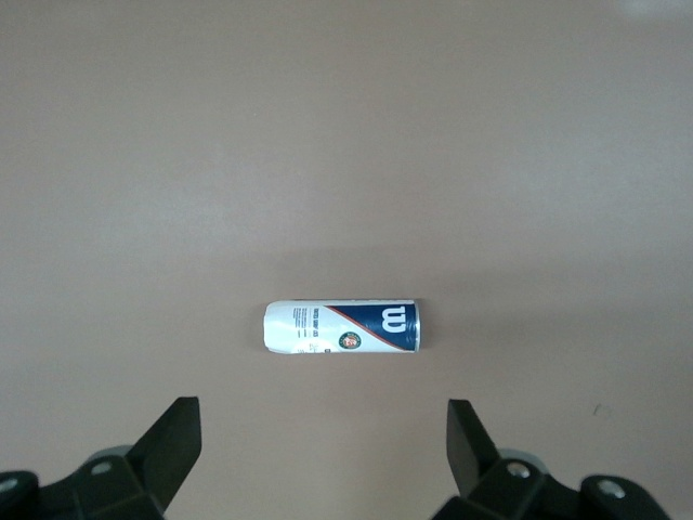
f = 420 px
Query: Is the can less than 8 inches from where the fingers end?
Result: Nope.
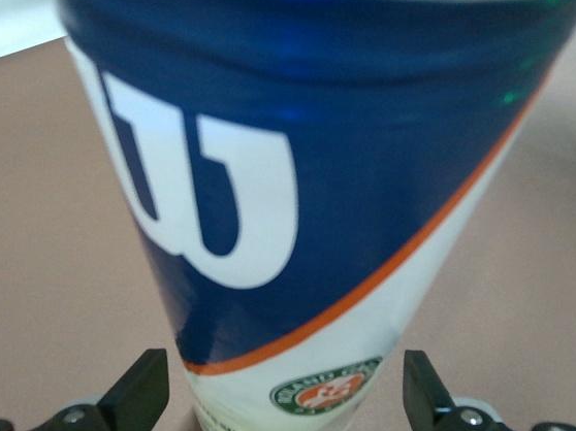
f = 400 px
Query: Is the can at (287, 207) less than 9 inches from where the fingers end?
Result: Yep.
